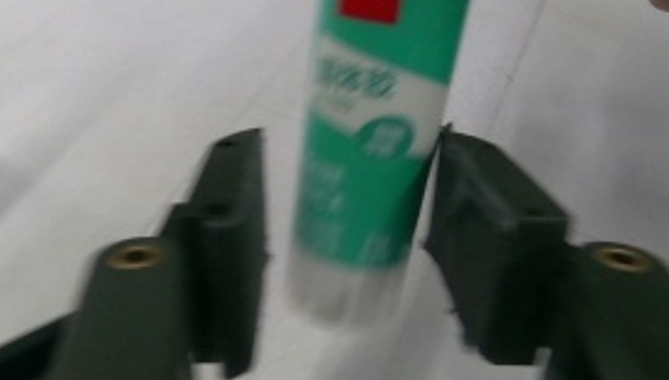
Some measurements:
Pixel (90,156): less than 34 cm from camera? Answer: yes
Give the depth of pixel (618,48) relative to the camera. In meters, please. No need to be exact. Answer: roughly 0.27 m
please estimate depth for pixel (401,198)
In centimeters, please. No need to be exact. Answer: roughly 9 cm
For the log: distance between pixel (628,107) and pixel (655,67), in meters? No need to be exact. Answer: roughly 0.04 m
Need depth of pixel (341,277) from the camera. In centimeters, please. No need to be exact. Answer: roughly 10 cm
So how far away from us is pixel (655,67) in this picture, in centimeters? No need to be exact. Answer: roughly 26 cm
